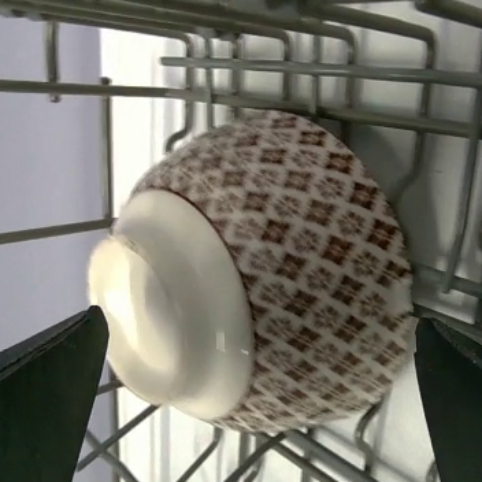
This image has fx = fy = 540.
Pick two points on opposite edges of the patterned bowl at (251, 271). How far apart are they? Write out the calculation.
Real size ≈ 9.4 cm
Edges: (206, 134), (295, 426)
Apparent size = √((295 − 206)² + (426 − 134)²) = 305 px
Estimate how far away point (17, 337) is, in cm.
30.6
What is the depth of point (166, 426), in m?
0.308
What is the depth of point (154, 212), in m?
0.154
